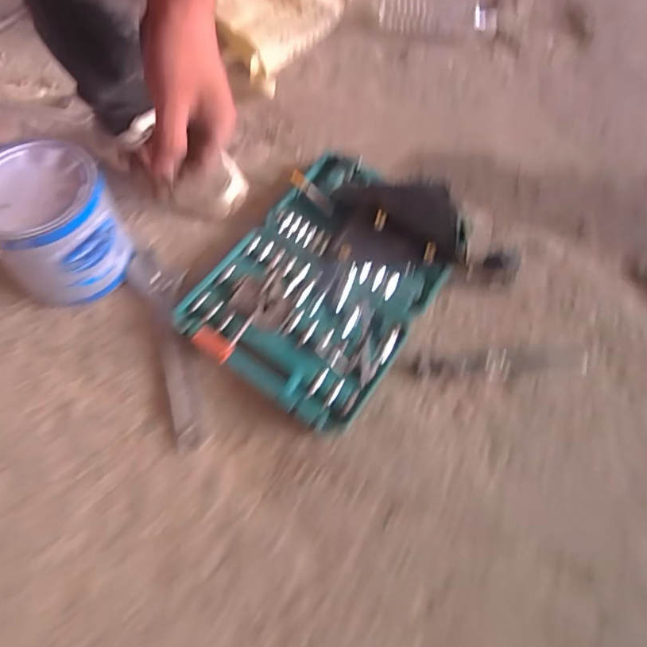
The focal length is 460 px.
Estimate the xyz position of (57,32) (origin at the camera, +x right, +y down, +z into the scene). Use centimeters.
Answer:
(-30.8, -33.6, 49.0)

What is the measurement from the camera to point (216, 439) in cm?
55.5

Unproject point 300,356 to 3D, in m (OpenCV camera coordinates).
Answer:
(-0.032, 0.041, 0.594)

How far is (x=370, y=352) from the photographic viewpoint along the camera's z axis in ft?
1.996

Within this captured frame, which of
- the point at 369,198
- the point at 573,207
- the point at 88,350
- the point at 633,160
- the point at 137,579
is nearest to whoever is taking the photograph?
the point at 137,579

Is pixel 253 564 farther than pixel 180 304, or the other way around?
pixel 180 304

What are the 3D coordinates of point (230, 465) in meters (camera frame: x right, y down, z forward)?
(-0.113, 0.168, 0.549)

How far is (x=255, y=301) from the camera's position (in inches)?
24.04

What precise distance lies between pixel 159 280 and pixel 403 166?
48.1cm

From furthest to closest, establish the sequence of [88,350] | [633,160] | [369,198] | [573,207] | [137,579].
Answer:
[633,160], [573,207], [369,198], [88,350], [137,579]

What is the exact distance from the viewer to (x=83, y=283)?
0.568 meters

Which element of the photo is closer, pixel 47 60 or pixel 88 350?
pixel 88 350

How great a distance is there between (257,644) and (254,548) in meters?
0.086

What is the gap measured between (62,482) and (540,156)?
0.923 metres

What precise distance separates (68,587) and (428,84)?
38.99 inches

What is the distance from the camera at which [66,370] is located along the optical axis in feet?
1.877

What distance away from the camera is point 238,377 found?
23.18 inches

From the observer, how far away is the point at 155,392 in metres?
0.567

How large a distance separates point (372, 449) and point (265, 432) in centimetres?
13.0

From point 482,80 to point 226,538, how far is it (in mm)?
927

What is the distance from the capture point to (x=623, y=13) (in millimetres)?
1029

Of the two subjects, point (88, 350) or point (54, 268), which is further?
point (88, 350)

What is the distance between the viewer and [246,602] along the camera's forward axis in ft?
1.630
